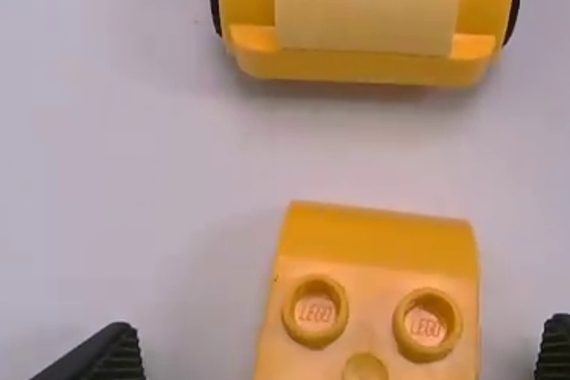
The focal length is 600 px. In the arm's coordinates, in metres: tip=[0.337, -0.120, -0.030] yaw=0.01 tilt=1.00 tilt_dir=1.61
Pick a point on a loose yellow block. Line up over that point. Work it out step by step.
Loose yellow block: pixel (364, 377)
Where the gripper would land: (341, 351)
Error right in the picture: about 0.004 m
Error up in the picture: about -0.006 m
Picture right, in the arm's axes = (cos(yaw), sin(yaw)) = (cos(0.01), sin(0.01)) = (1.000, 0.010)
Picture up, in the arm's axes = (-sin(yaw), cos(yaw)) = (-0.010, 1.000)
Move = error right * picture right + error up * picture up = 0.004 * (1.000, 0.010) + (-0.006) * (-0.010, 1.000) = (0.004, -0.006) m
New position = tip + move = (0.337, -0.120) + (0.004, -0.006) = (0.341, -0.126) m
Length of the move = sqrt(0.004^2 + (-0.006)^2) = 0.007 m
Lined up to begin with (within 0.02 m)? 0.007 < 0.02, so yes
